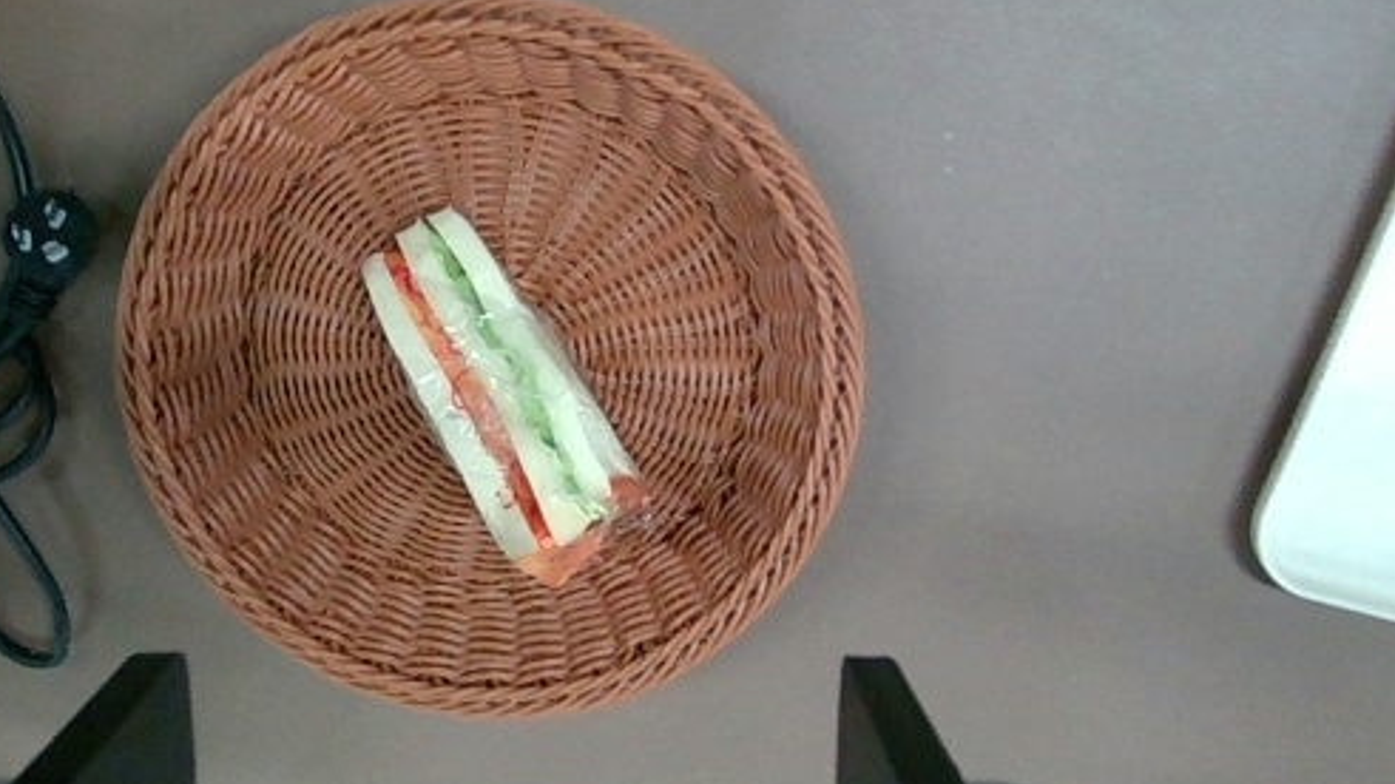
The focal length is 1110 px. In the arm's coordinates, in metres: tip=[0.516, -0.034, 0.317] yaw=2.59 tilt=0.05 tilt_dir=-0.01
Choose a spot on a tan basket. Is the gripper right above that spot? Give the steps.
Tan basket: at (634, 191)
Spot straight below the gripper: (602, 308)
Offset right in the image ≈ 0.013 m
Offset up in the image ≈ 0.048 m
Image right, in the arm's axes = (cos(yaw), sin(yaw)) = (cos(2.59), sin(2.59)) = (-0.852, 0.524)
Image up, in the arm's axes = (-sin(yaw), cos(yaw)) = (-0.524, -0.852)
Move = offset right · image right + offset up · image up = 0.013 · (-0.852, 0.524) + 0.048 · (-0.524, -0.852) = (-0.036, -0.034) m
Target = tip + move = (0.516, -0.034) + (-0.036, -0.034) = (0.480, -0.068) m
Length of the move = √((-0.036)² + (-0.034)²) = 0.050 m
Lined up (within 0.02 m)? 0.050 ≥ 0.02, so no
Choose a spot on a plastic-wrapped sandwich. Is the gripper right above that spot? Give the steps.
Plastic-wrapped sandwich: at (538, 458)
Spot straight below the gripper: (602, 308)
Offset right in the image ≈ -0.019 m
Offset up in the image ≈ -0.034 m
Image right, in the arm's axes = (cos(yaw), sin(yaw)) = (cos(2.59), sin(2.59)) = (-0.852, 0.524)
Image up, in the arm's axes = (-sin(yaw), cos(yaw)) = (-0.524, -0.852)
Move = offset right · image right + offset up · image up = -0.019 · (-0.852, 0.524) + (-0.034) · (-0.524, -0.852) = (0.034, 0.019) m
Target = tip + move = (0.516, -0.034) + (0.034, 0.019) = (0.550, -0.015) m
Length of the move = √(0.034² + 0.019²) = 0.039 m
Lined up (within 0.02 m)? 0.039 ≥ 0.02, so no
